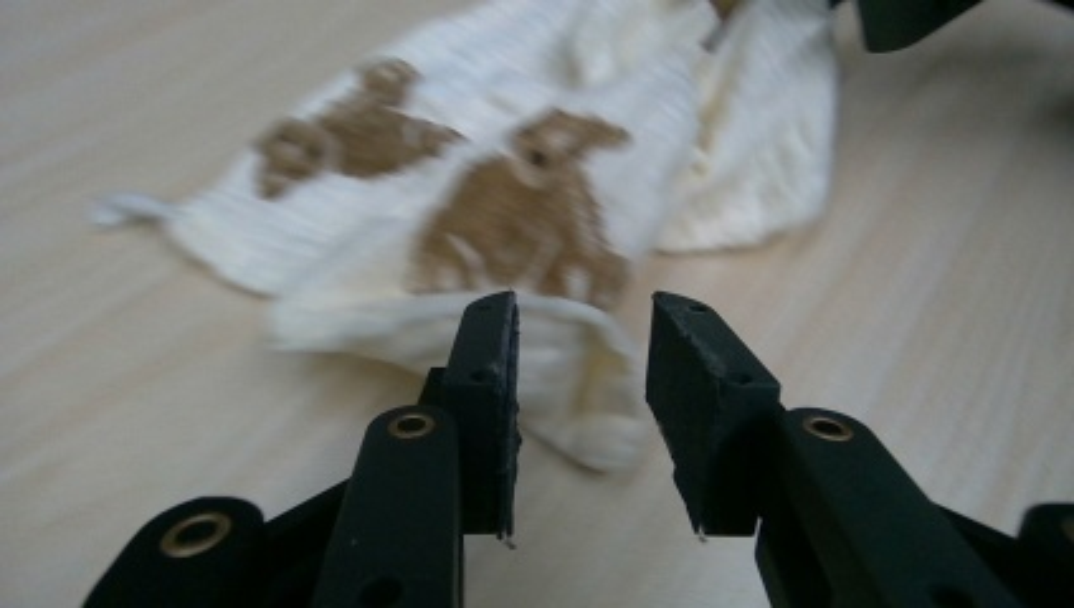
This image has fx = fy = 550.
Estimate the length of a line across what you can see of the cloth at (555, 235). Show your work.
Physical size ≈ 19.6 cm
Endpoints: (170, 235), (766, 235)
Size in pixels = 766 − 170 = 596 px
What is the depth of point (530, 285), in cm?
14.1
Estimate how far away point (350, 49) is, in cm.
22.5
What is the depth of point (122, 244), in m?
0.172
